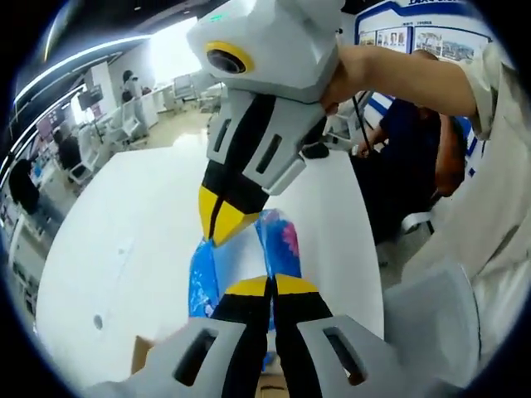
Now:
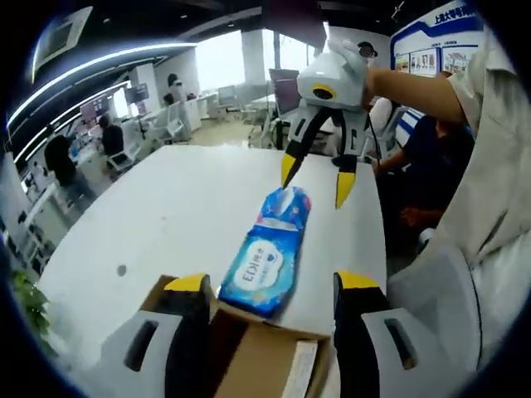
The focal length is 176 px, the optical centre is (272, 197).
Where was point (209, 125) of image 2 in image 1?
[166, 118]
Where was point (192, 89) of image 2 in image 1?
[148, 83]
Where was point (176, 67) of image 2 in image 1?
[131, 62]
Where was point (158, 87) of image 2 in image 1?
[113, 86]
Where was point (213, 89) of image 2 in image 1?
[169, 80]
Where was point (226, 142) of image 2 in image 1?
[184, 134]
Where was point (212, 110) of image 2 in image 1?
[169, 102]
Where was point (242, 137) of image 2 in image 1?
[201, 126]
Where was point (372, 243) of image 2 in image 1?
[363, 255]
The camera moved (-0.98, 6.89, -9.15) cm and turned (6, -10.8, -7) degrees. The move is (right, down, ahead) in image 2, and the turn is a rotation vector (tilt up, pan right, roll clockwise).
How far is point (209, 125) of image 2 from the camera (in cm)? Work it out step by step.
In image 1: (166, 118)
Lens distortion: too large to triangulate
Depth by eye ≈ 389.3 cm
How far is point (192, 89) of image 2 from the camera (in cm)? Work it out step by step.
In image 1: (148, 83)
Lens distortion: too large to triangulate
Depth by eye ≈ 404.1 cm
